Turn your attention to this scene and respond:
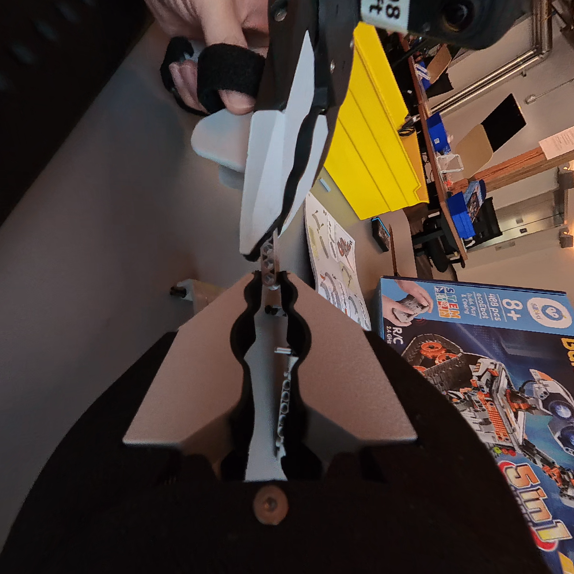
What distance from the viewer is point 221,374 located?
7.8 cm

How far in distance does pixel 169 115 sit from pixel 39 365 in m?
0.184

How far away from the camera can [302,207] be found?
34.5 centimetres

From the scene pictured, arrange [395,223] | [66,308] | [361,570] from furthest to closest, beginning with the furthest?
1. [395,223]
2. [66,308]
3. [361,570]

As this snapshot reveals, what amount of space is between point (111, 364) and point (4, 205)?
3.03 inches

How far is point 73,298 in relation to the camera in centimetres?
13.1

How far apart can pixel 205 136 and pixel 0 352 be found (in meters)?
0.133

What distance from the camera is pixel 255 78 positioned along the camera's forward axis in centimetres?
14.3

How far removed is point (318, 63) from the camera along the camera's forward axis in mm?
162

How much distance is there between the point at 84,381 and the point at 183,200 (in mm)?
128

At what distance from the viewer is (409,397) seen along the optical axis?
0.074 metres

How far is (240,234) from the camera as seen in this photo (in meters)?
0.146

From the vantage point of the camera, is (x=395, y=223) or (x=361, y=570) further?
(x=395, y=223)

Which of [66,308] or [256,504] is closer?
[256,504]

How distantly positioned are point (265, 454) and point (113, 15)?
0.285 metres

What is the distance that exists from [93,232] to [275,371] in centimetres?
15.2

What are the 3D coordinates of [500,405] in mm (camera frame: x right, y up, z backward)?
(210, -118, -296)

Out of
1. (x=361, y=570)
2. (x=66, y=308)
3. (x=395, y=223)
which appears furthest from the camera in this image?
(x=395, y=223)

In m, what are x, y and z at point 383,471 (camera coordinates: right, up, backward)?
(0.019, -0.037, -0.058)

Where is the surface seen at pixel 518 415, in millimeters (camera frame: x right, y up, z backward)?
(223, -126, -290)

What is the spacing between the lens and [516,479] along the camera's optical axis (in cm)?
25.8

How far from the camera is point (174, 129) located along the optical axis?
21.3 centimetres
